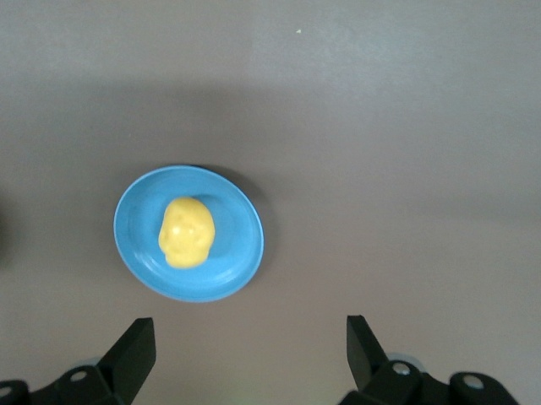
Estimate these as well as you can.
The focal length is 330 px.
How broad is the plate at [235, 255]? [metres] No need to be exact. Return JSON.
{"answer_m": 0.20}

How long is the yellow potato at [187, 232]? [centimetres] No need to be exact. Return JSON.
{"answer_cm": 9}

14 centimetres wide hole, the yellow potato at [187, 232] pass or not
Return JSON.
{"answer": true}

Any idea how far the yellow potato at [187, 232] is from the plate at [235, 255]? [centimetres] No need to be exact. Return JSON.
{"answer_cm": 8}

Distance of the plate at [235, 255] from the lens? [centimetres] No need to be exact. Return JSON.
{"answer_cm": 45}

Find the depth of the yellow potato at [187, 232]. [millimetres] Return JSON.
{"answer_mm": 390}

